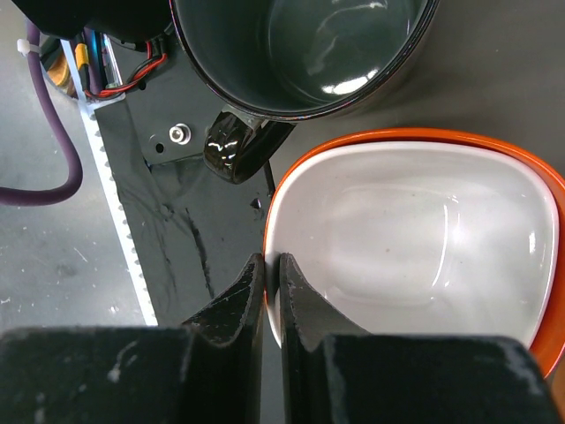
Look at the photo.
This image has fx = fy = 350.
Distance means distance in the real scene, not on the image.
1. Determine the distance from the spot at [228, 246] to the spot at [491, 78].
177mm
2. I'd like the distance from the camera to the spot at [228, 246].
233mm
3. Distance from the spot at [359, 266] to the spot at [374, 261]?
8mm
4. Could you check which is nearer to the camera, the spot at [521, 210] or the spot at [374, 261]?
the spot at [521, 210]
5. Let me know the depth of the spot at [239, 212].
226mm
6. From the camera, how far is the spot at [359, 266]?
170mm
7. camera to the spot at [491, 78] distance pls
167mm
